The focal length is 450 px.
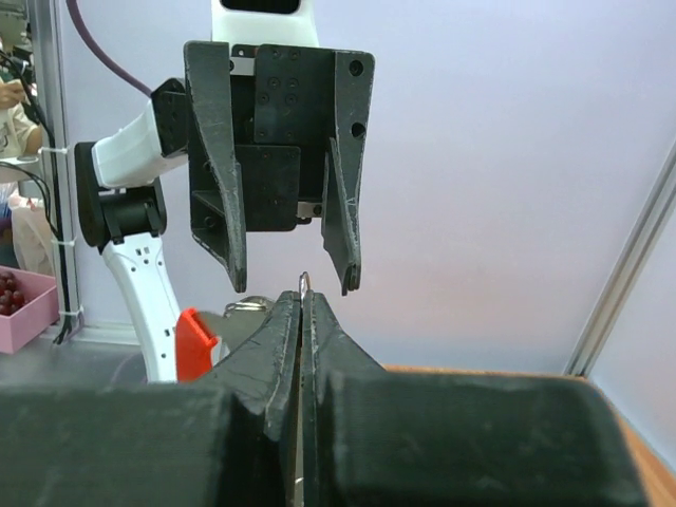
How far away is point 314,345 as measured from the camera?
97 millimetres

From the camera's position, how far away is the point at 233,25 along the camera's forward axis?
0.815 feet

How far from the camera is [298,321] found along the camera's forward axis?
11.6 centimetres

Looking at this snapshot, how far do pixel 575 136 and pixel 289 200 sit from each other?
2.277ft

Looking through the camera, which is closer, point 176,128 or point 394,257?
point 176,128

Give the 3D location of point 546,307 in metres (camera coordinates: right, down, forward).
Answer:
(0.410, 0.107, 0.928)

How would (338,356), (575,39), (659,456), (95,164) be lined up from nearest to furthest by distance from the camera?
(338,356)
(95,164)
(575,39)
(659,456)

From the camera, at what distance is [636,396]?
85.9 cm

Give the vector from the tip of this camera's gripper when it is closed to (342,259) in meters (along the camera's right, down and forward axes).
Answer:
(0.020, -0.015, 0.055)

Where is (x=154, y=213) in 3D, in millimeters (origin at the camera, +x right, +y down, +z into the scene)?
(-228, -49, 547)

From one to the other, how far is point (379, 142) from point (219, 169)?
1.889 feet

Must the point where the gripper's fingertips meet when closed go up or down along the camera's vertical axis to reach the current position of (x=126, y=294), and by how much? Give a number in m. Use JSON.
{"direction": "down", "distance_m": 0.031}

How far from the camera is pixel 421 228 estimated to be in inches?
32.32

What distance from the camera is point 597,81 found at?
74.7cm

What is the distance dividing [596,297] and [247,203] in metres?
0.887

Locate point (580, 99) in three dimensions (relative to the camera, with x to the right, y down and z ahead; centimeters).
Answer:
(38.8, -24.8, 75.6)

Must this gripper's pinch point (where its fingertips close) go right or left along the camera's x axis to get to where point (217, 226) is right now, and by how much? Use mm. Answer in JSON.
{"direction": "left", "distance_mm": 47}

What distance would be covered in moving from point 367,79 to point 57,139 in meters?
0.613

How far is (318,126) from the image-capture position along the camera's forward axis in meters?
0.246

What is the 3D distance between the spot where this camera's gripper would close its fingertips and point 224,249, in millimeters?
89

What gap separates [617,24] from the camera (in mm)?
712

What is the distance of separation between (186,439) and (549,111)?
84.3 cm

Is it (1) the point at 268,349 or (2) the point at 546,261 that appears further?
(2) the point at 546,261

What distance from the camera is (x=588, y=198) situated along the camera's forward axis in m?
0.836

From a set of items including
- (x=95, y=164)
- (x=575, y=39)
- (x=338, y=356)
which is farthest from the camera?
(x=575, y=39)

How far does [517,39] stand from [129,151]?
589mm

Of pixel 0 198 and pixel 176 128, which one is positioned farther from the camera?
pixel 0 198
